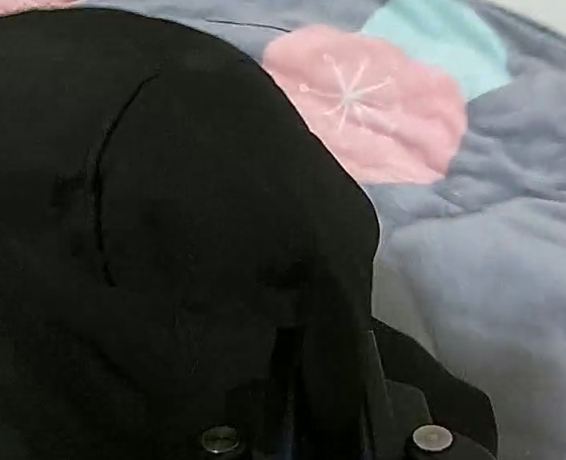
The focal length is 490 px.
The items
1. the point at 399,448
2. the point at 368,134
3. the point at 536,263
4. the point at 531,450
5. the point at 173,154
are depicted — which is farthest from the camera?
the point at 368,134

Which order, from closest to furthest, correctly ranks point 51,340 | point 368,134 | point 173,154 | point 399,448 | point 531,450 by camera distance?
1. point 399,448
2. point 173,154
3. point 51,340
4. point 531,450
5. point 368,134

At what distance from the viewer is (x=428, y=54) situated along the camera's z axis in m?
0.454

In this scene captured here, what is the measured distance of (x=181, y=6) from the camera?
0.572 m

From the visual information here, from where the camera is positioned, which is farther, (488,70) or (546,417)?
(488,70)

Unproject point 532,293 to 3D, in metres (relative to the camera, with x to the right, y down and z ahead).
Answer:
(0.176, 0.046, 0.318)

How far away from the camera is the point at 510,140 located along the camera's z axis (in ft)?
1.290

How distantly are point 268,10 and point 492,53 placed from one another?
0.844 ft

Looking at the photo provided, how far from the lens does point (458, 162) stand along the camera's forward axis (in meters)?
0.391

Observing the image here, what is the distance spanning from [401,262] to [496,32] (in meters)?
0.297

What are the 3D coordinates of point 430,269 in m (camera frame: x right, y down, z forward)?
(0.105, 0.028, 0.341)

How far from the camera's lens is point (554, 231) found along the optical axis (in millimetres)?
340

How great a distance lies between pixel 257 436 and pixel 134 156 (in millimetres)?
87

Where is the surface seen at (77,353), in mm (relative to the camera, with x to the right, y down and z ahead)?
(-75, 45, 166)

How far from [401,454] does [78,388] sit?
132 millimetres

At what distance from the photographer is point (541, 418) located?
0.267 meters

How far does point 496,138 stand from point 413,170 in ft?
0.278

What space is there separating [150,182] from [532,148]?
36.0 centimetres

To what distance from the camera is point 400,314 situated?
0.324 m

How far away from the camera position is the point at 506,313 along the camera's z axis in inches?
12.32

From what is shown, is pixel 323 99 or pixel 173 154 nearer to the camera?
pixel 173 154

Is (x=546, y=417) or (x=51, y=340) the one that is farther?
(x=546, y=417)

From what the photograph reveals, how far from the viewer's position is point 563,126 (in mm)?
387
